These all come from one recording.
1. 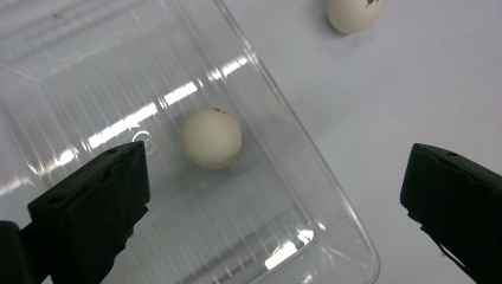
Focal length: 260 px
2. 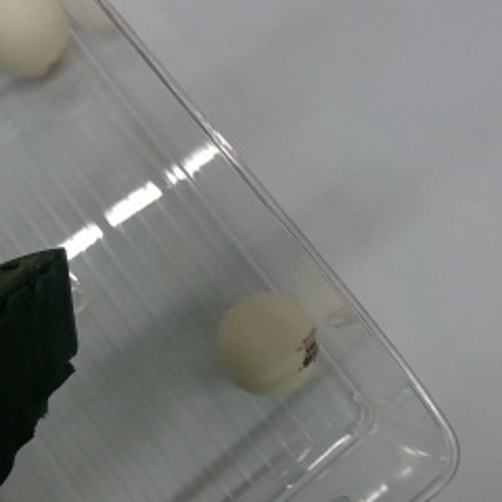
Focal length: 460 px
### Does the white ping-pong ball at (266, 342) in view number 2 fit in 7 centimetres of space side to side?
yes

